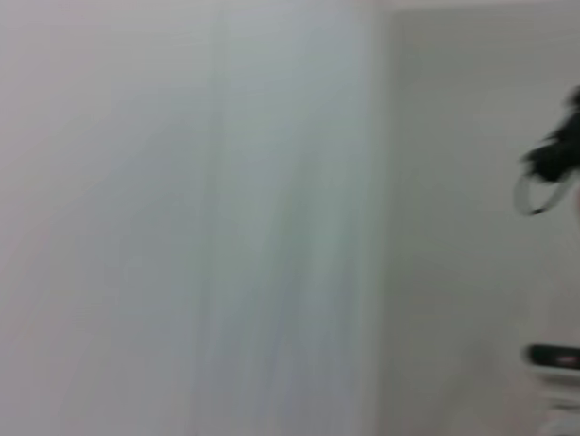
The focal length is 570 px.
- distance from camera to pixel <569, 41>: 153 cm.
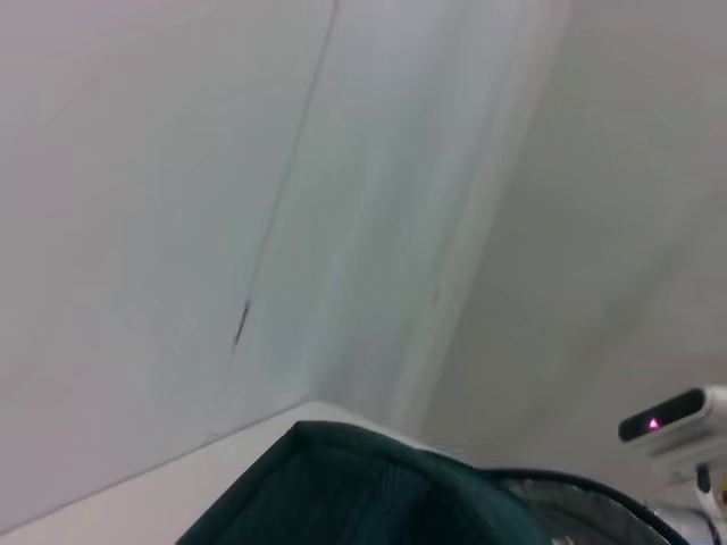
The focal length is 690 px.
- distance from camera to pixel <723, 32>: 145 cm.
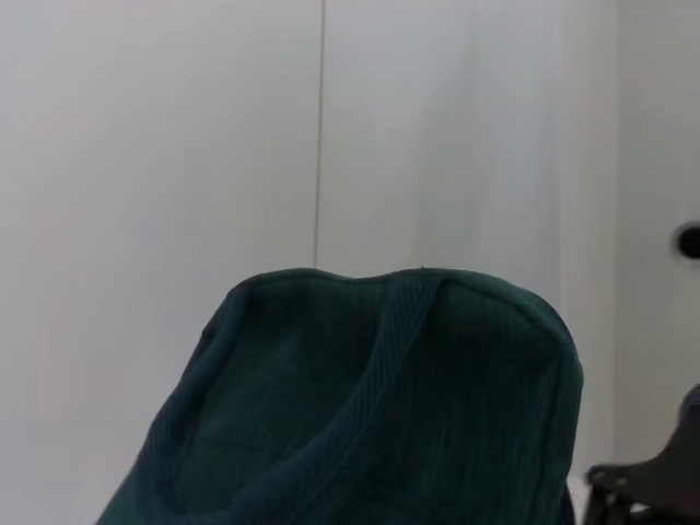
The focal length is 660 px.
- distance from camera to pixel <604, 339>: 146 cm.
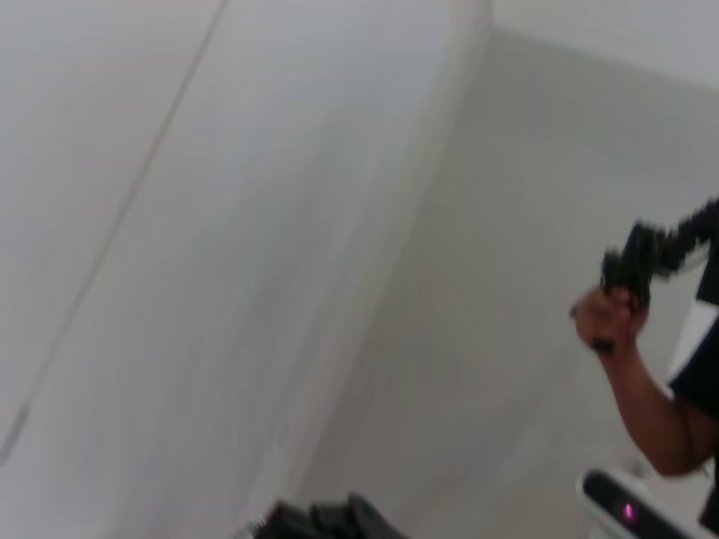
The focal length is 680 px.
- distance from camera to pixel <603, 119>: 158 cm.
